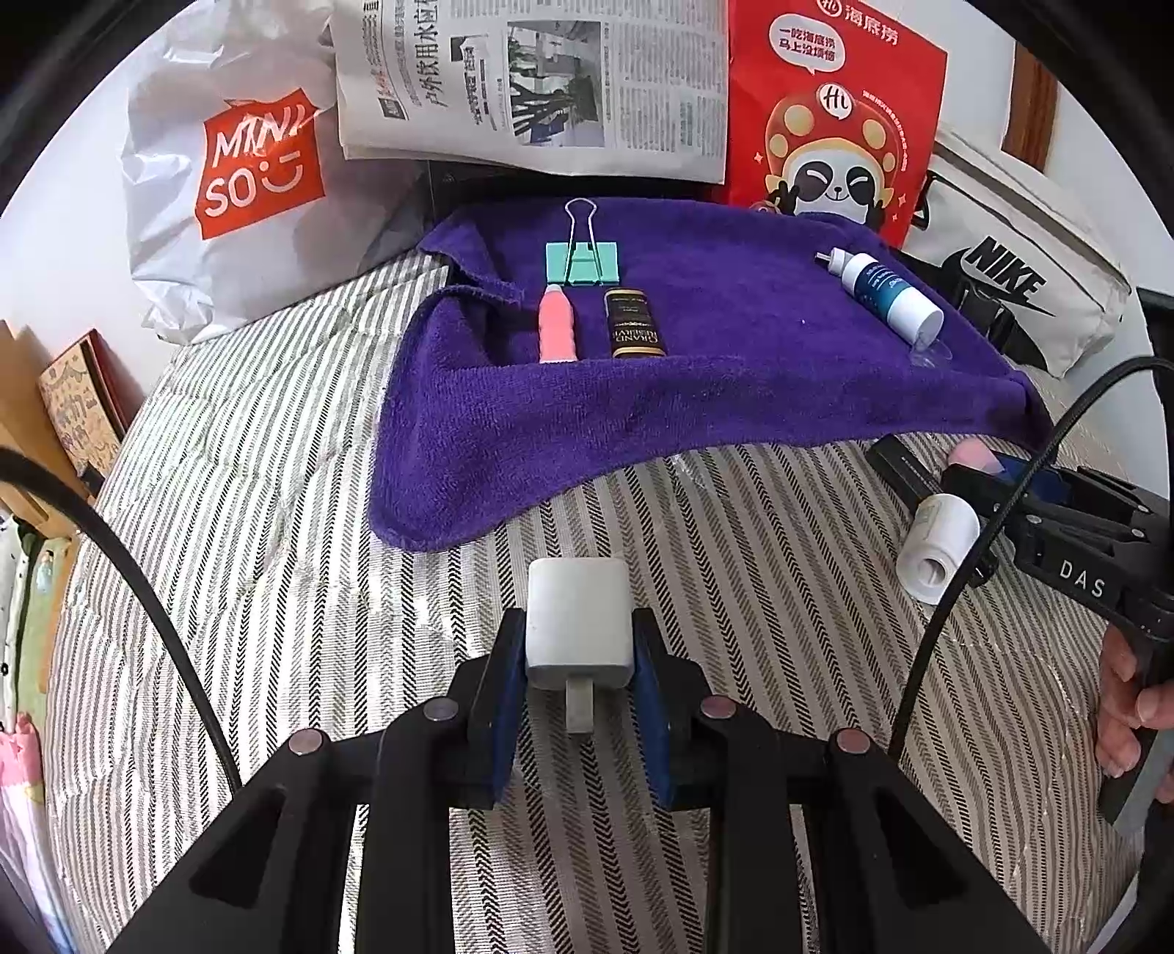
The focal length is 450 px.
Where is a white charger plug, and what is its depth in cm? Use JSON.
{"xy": [580, 601], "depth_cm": 10.7}
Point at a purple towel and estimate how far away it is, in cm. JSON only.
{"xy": [486, 432], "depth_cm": 13.7}
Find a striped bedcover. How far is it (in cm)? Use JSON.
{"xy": [760, 555], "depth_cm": 14.2}
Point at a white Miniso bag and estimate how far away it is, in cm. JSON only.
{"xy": [250, 213], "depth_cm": 16.7}
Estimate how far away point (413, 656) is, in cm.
12.1
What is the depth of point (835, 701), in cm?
11.1
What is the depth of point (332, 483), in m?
0.158
